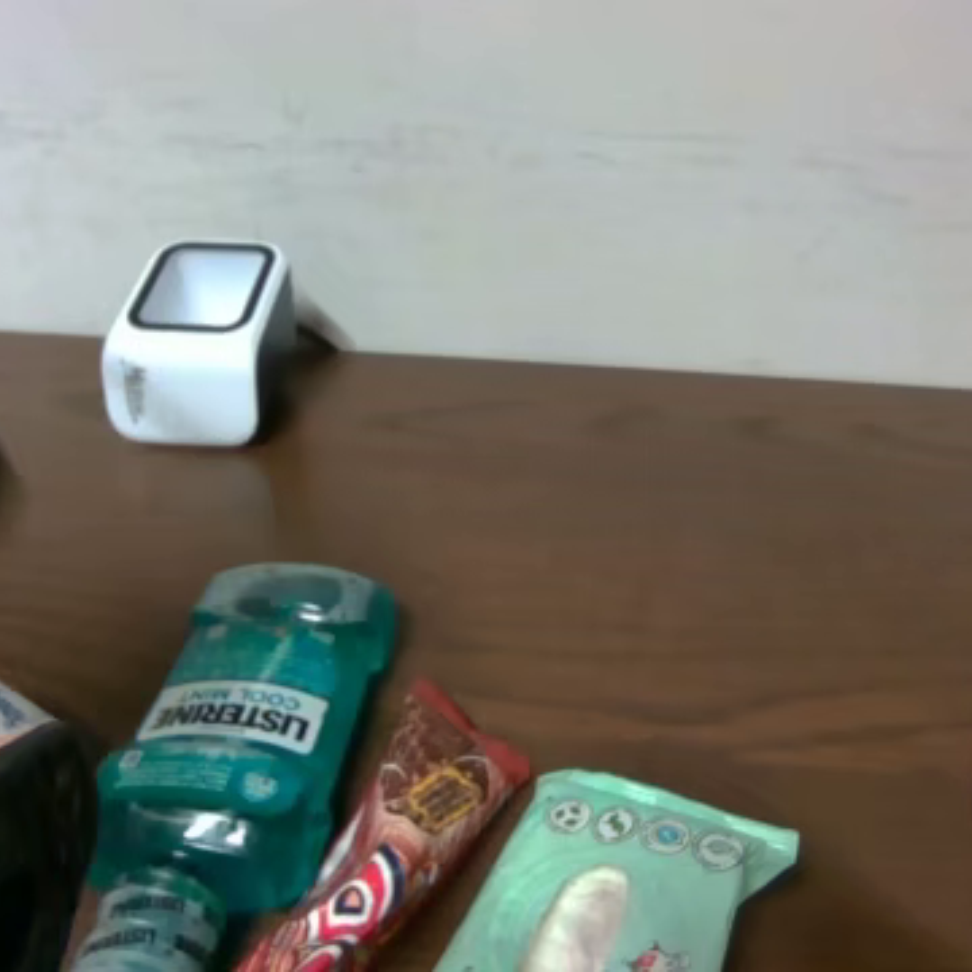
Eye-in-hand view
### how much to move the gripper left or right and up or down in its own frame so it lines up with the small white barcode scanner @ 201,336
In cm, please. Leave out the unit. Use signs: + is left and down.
[17.7, 5.4]

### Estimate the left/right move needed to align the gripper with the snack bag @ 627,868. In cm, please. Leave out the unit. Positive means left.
-2.8

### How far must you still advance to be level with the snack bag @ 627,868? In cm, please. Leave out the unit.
9.9

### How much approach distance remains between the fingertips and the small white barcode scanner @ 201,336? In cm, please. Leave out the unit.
39.4

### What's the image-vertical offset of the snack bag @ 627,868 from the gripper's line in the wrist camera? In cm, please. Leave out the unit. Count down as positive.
12.1

